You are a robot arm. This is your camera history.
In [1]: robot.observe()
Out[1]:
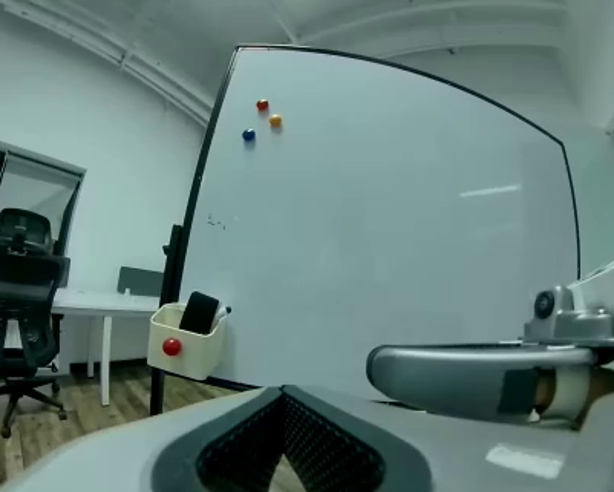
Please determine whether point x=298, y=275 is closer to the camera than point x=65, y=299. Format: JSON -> {"result": true}
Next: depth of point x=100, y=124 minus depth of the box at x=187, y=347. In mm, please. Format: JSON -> {"result_mm": 1182}
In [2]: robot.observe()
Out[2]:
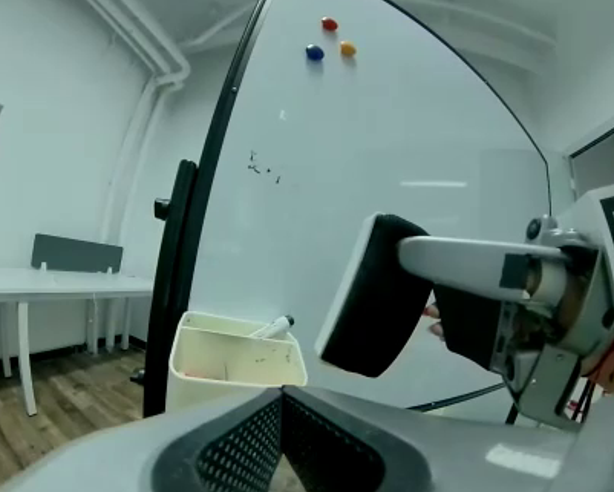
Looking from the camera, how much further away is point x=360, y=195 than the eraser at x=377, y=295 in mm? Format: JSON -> {"result_mm": 173}
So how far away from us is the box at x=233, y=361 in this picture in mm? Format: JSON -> {"result_mm": 199}
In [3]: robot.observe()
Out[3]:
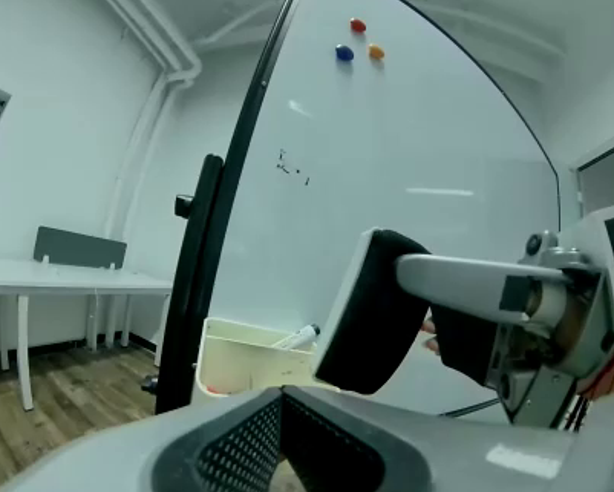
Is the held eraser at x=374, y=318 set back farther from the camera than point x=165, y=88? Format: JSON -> {"result": false}
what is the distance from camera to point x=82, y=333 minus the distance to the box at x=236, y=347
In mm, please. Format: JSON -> {"result_mm": 1197}
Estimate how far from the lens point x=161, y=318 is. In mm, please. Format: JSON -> {"result_mm": 1781}
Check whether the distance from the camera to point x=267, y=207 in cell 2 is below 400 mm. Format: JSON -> {"result": true}
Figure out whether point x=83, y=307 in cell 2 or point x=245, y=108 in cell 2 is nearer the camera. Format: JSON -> {"result": "point x=245, y=108 in cell 2"}
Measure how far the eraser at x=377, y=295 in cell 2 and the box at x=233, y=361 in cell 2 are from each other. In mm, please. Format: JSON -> {"result_mm": 150}
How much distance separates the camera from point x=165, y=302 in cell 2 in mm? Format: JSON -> {"result_mm": 213}
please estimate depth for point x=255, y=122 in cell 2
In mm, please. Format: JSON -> {"result_mm": 276}
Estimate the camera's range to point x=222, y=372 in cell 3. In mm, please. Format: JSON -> {"result_mm": 173}
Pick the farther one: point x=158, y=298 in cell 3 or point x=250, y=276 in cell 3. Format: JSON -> {"result": "point x=158, y=298 in cell 3"}
